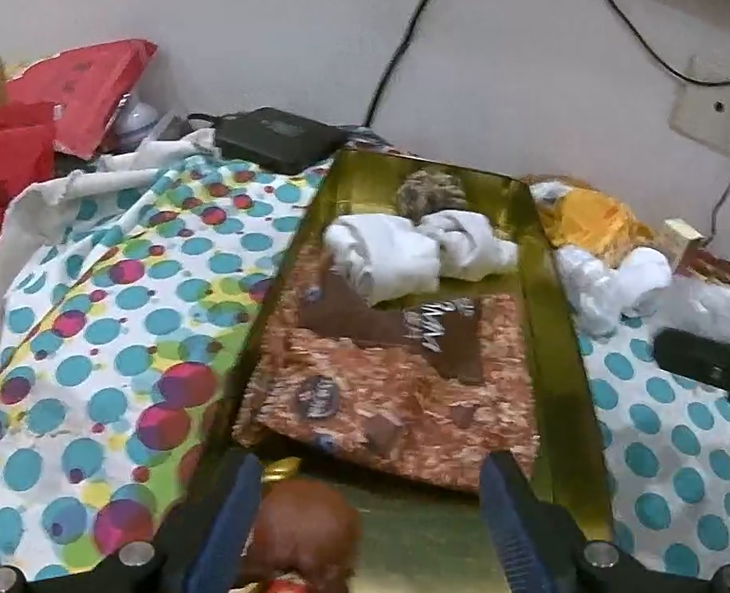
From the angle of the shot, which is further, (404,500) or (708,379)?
(404,500)

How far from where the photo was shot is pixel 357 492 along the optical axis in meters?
0.206

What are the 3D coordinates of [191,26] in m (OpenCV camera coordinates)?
(-0.207, -0.327, 0.498)

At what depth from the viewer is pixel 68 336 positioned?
0.267m

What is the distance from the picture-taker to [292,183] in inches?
16.98

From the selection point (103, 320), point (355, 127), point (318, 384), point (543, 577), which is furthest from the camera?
point (355, 127)

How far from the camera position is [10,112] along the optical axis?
317 millimetres

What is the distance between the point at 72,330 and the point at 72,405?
0.063 metres

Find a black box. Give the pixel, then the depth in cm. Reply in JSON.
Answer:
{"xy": [277, 139], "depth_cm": 46.5}

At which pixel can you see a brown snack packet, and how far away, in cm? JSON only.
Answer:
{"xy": [401, 390], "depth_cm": 20.6}

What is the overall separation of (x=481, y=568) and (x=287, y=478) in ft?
0.311

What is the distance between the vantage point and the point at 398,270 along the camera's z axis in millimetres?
284

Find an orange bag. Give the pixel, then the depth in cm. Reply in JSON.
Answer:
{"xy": [596, 219], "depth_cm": 38.2}

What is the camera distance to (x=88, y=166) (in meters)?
0.445

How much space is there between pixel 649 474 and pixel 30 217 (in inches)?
19.31

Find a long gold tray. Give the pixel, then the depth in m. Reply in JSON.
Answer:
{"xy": [568, 367], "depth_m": 0.231}

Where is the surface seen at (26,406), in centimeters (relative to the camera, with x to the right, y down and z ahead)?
(-19.0, 5.8, 22.2)

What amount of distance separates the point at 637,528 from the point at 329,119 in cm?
49.1

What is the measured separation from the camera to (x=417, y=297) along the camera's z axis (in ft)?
1.036

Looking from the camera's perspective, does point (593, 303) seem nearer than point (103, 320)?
No

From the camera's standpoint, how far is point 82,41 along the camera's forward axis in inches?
21.18
